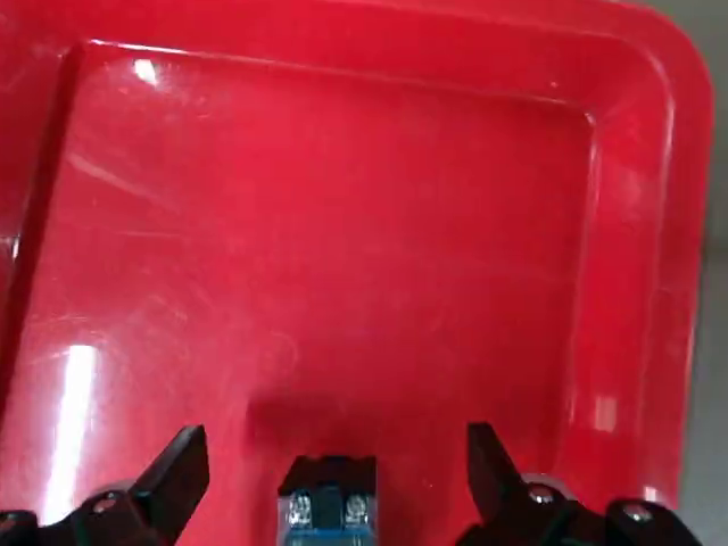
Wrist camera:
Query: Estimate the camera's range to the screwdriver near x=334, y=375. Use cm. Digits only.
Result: Not in view.
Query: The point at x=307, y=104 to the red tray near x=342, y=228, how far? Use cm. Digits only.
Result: 5.2
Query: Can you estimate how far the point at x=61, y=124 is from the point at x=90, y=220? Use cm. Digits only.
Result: 4.1
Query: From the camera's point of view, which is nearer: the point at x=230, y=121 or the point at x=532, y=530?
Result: point at x=532, y=530
